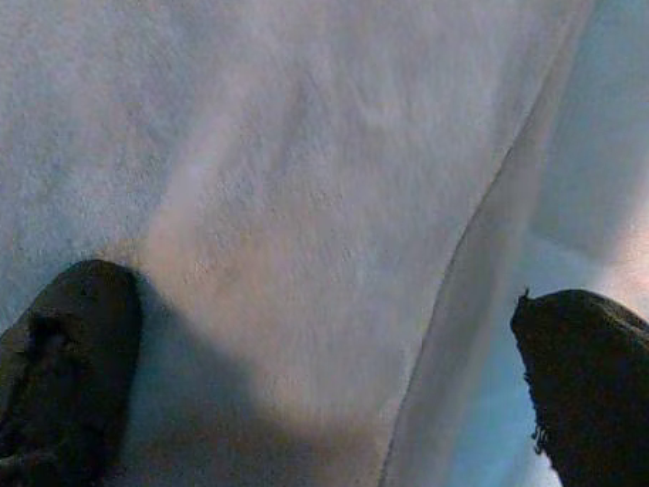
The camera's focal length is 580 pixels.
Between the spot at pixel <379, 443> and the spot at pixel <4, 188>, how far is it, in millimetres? around 82 mm
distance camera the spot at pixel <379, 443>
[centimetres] around 11.3 cm
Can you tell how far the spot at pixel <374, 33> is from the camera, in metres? around 0.105 m
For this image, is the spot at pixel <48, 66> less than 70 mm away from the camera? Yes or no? no
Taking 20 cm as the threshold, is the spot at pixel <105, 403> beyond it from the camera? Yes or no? no
